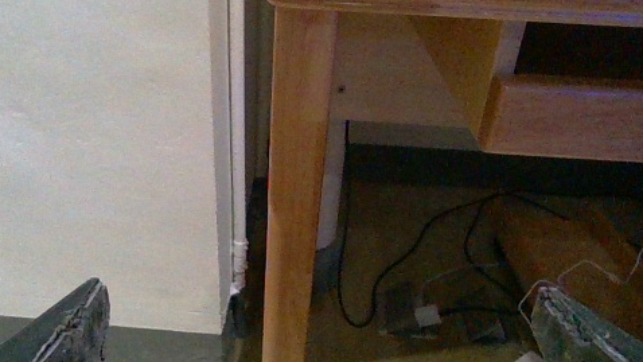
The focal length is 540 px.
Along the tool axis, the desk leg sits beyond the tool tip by 9.9 in.
